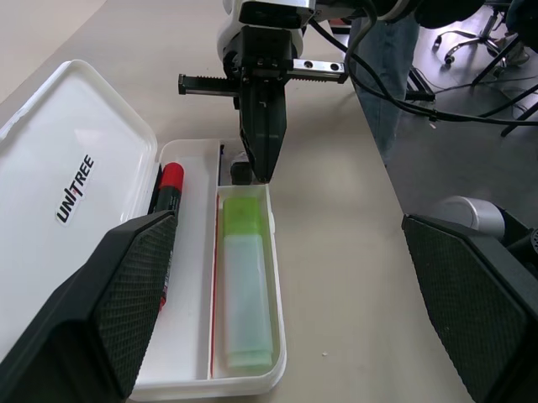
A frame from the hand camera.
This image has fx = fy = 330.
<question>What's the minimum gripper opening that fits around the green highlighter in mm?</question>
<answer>24</answer>
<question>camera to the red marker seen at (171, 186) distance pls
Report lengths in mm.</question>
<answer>242</answer>
